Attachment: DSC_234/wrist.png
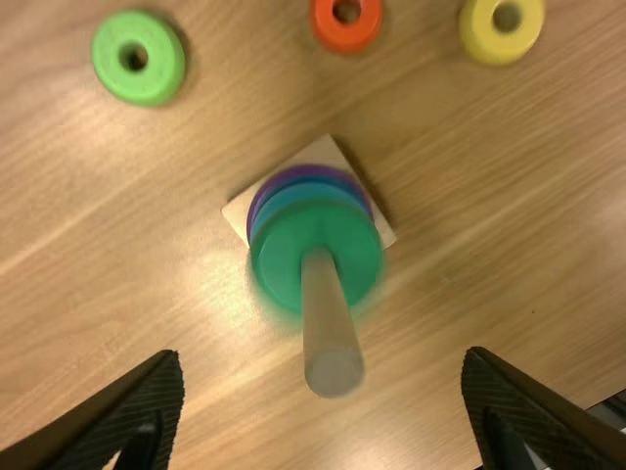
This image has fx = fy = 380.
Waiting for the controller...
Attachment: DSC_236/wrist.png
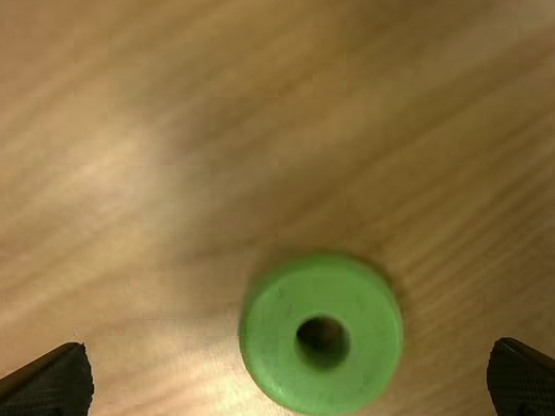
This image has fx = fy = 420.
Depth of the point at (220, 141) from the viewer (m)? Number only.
0.144
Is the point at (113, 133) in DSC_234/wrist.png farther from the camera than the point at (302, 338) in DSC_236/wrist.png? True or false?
True.
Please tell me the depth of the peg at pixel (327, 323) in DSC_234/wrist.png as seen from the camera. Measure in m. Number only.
0.101
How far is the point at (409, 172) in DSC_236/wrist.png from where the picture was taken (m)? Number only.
0.140
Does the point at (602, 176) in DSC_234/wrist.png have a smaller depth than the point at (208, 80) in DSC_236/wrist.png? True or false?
False.
